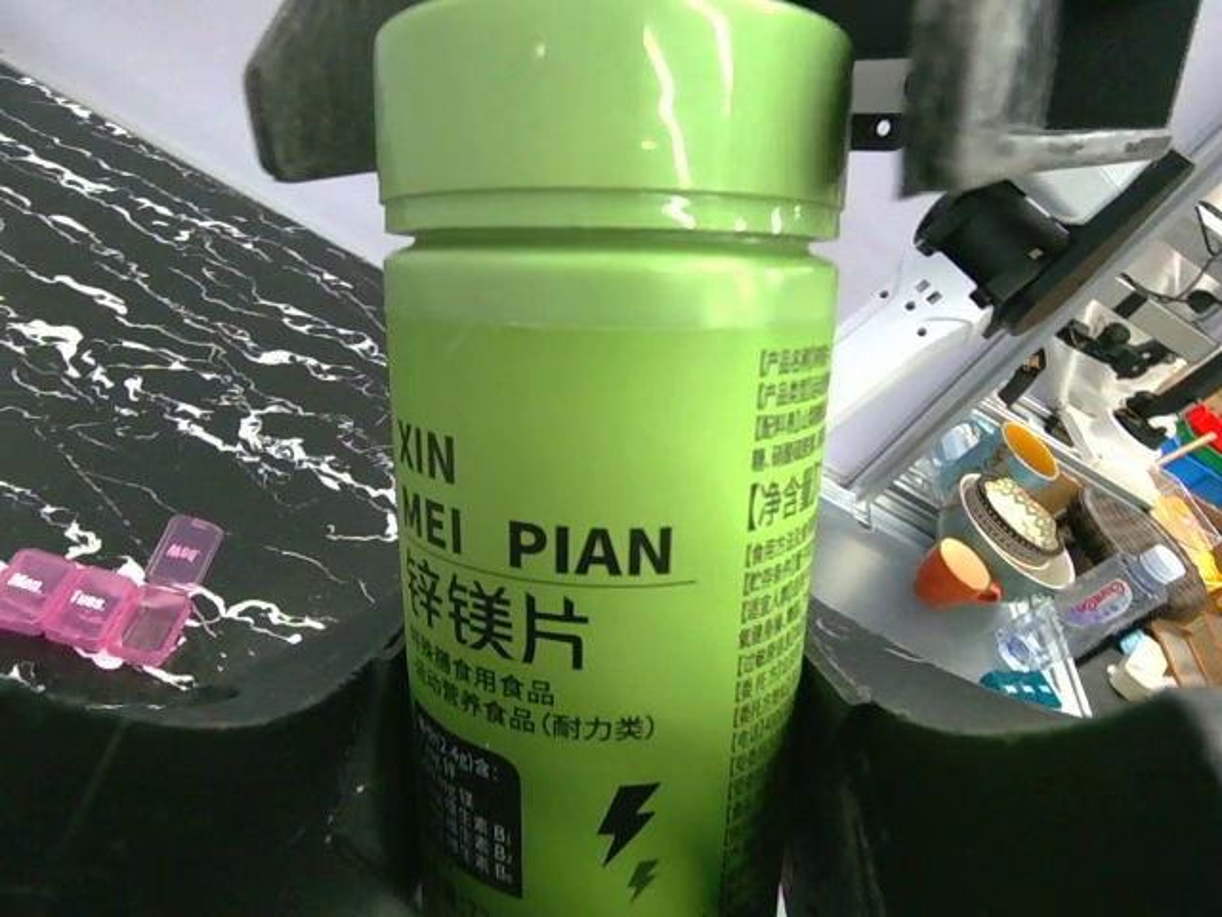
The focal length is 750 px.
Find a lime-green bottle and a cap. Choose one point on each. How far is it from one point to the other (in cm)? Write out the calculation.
Lime-green bottle: pixel (613, 176), depth ≈ 6.2 cm
Cap: pixel (531, 113), depth ≈ 6.1 cm
Difference across the image ≈ 0.8 cm
Depth difference = 6.2 − 6.1 = 0.1 cm
Distance = √(difference across the image² + depth difference²) = √(0.8² + 0.1²) = 0.8 cm
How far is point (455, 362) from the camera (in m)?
0.069
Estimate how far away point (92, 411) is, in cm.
47.3
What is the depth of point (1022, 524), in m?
0.782
